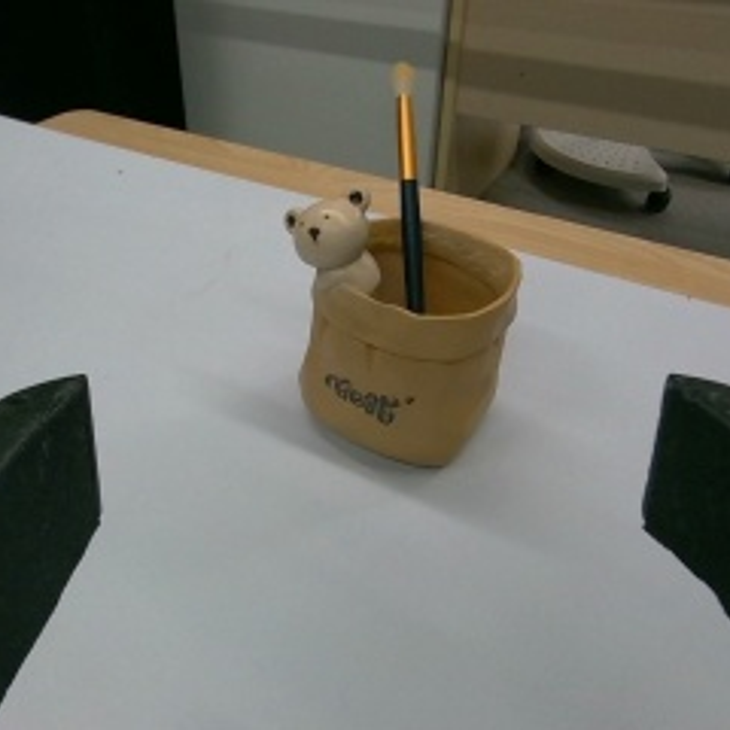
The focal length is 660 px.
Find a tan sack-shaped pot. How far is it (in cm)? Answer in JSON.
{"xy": [399, 369], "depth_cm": 24.1}
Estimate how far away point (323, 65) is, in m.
1.510
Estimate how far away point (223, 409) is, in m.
0.302
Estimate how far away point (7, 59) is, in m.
1.244
